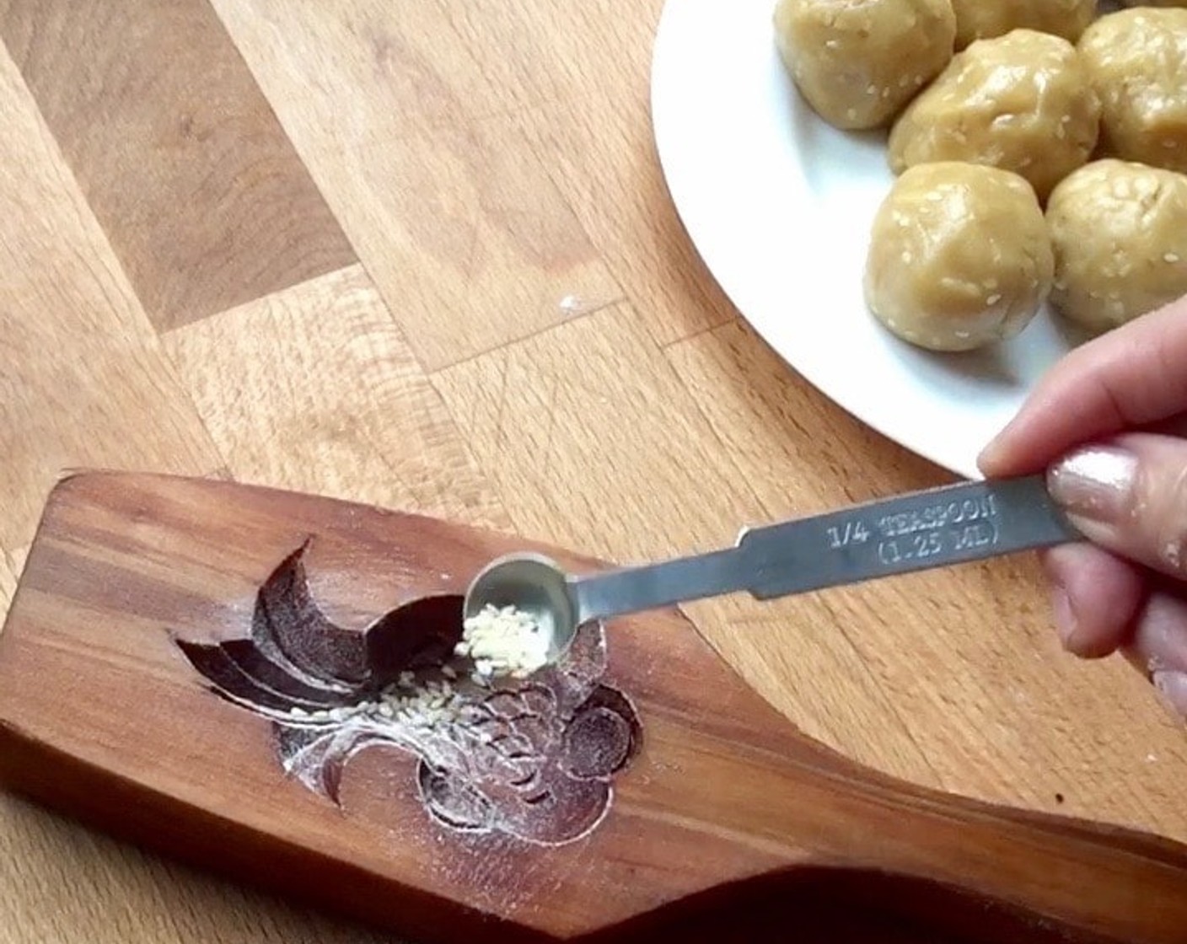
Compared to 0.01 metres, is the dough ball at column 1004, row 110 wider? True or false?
true
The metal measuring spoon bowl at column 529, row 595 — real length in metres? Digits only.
0.018
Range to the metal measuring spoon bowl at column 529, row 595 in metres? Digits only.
0.394
